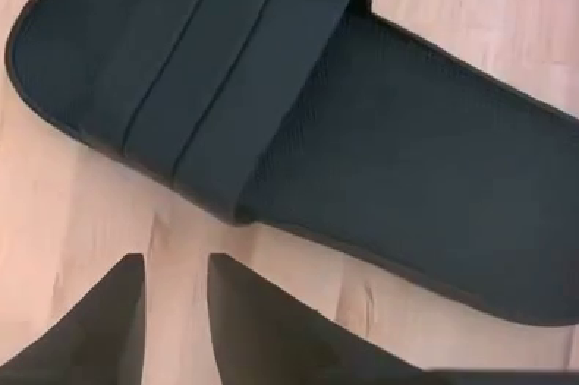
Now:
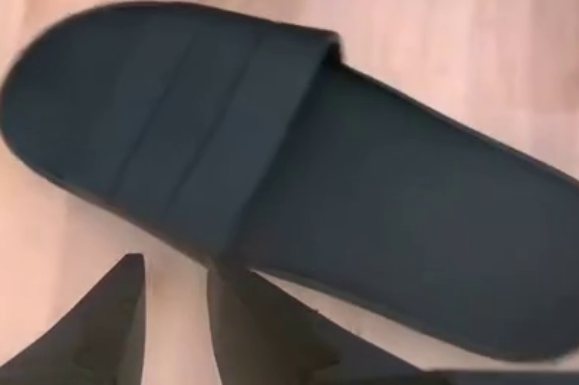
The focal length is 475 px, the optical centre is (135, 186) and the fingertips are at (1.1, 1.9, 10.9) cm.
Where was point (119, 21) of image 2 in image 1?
out of view
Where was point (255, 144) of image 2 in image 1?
[273, 91]
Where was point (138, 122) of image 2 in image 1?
[151, 68]
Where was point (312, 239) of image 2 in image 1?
[330, 194]
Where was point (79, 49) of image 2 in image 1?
out of view
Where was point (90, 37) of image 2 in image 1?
out of view
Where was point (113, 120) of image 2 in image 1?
[126, 66]
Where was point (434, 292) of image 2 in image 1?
[452, 251]
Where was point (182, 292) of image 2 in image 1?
[192, 247]
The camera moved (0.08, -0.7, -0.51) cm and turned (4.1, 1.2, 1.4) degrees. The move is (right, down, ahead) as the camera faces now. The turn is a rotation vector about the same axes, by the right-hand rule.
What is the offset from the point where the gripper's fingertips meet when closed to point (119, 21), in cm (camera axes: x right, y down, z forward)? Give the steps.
Same point in image 1: out of view, so can't triangulate
Estimated depth: about 23.7 cm
Right of the camera = (x - centre x) * depth / focal length = (119 - 135) * 23.7 / 475 = -0.8 cm
Down from the camera = (y - centre y) * depth / focal length = (21 - 186) * 23.7 / 475 = -8.2 cm
Offset = (right, down, depth) - fingertips = (-0.8, -8.2, 23.7) - (1.1, 1.9, 10.9) = (-1.9, -10.1, 12.8) cm
Would closing now pinch that exact spot? no
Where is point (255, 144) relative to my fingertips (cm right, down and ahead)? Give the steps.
Same point in image 1: (273, 91)
Lens distortion: small
Corrected for the turn = (273, 91) rotated by (-4.1, -1.2, -1.4) degrees = (259, 123)
Parallax in y = 123 - 144 = -21 px
Pixels from centre = 123 - 186 = -63 px
Depth = (focal length * move down - pixels from centre * move ahead) / parallax = (475 * (-0.7) - (-63) * (-0.51)) / (-21) = (-332.5 - 32.13) / (-21) = -364.63 / (-21) = 17.4 cm
Right of the camera = (x - centre x) * depth / focal length = (255 - 135) * 17.4 / 475 = 4.4 cm
Down from the camera = (y - centre y) * depth / focal length = (144 - 186) * 17.4 / 475 = -1.5 cm
Offset = (right, down, depth) - fingertips = (4.4, -1.5, 17.4) - (1.1, 1.9, 10.9) = (3.3, -3.4, 6.5) cm
Would closing now pinch that exact spot? no
